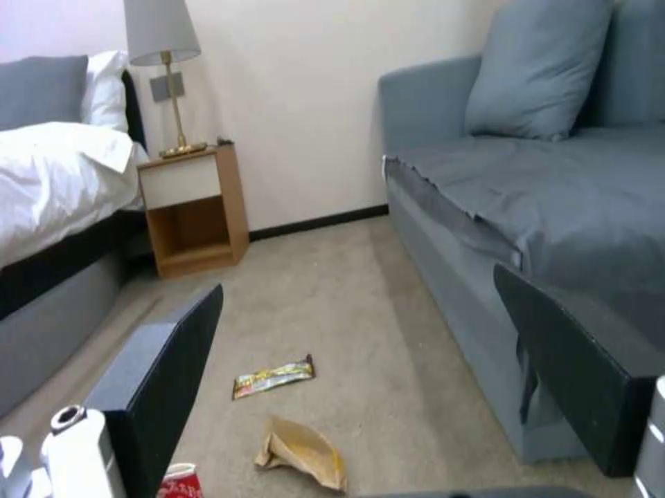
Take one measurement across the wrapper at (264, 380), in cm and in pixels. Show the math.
Actual size ≈ 20.8 cm
Edge pixels: (233, 390), (313, 365)
Apparent size = √((313 − 233)² + (390 − 365)²) = 84 px
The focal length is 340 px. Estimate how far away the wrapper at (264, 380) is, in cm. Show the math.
Depth = focal length × actual size / apparent size = 340 × 20.8 / 84 = 84.2 cm
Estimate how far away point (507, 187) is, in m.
0.665
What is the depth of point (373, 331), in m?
0.982
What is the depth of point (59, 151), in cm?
122.2
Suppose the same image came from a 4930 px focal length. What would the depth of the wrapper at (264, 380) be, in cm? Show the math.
Depth = focal length × actual size / apparent size = 4930 × 20.8 / 84 = 1220.8 cm
